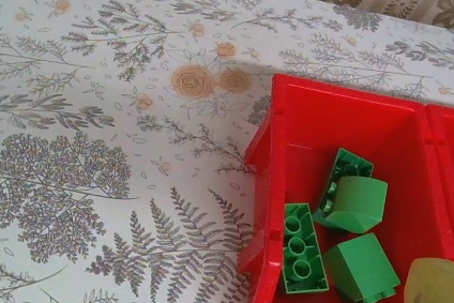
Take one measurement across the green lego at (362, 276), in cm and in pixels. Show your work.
Physical span ≈ 4.3 cm
Edge pixels: (346, 242), (375, 301)
Span in pixels = sqrt((375 - 346)^2 + (301 - 242)^2) = 66 px
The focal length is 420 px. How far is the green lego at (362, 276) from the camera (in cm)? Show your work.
Distance from the camera = focal length * physical span / span in pixels = 420 * 4.3 / 66 = 27.4 cm
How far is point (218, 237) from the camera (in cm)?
32.0
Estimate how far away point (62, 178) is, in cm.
32.6
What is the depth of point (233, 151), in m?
0.36
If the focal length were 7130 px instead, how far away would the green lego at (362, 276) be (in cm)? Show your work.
Distance from the camera = focal length * physical span / span in pixels = 7130 * 4.3 / 66 = 464.5 cm
